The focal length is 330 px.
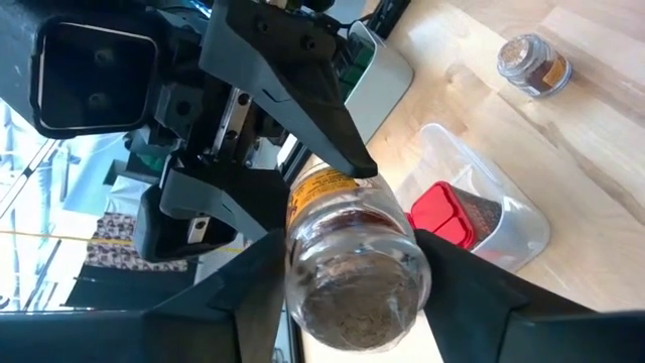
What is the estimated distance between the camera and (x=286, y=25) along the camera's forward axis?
13.2cm

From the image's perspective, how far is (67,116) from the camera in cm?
12.9

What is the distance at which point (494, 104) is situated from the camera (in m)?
0.36

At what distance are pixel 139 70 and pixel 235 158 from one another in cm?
6.1

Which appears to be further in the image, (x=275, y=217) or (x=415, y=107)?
(x=415, y=107)

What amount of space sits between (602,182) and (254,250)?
29.0cm

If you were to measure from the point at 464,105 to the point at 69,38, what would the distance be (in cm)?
38.9

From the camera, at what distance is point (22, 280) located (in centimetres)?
321.3

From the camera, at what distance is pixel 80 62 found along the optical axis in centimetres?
12.3

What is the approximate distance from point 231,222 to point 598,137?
294mm

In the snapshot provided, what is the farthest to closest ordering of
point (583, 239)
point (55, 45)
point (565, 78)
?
point (565, 78) → point (583, 239) → point (55, 45)

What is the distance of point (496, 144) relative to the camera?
346 mm

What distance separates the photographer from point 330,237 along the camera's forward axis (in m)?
0.08

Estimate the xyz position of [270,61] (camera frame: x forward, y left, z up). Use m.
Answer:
(0.122, 0.020, 0.046)

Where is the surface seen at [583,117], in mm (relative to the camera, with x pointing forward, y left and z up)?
(277, -221, 58)

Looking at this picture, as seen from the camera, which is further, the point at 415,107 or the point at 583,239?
the point at 415,107

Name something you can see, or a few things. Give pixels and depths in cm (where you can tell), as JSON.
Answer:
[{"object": "clear tray", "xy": [504, 237]}, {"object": "red box", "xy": [438, 213], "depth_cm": 27.6}]

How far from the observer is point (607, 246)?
239 mm
